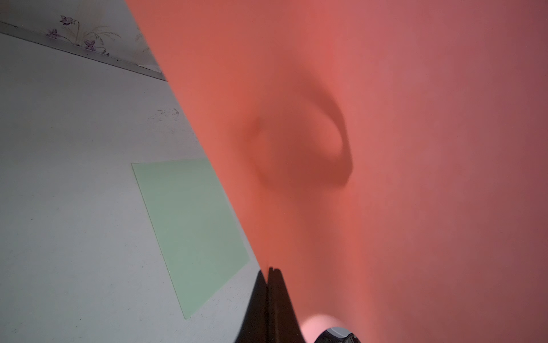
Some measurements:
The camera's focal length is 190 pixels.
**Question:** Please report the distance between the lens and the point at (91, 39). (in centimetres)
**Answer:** 42.0 cm

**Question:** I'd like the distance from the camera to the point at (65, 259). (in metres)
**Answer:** 0.266 m

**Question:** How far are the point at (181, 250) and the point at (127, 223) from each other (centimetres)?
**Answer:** 11.1 cm

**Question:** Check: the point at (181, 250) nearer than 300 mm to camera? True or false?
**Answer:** false

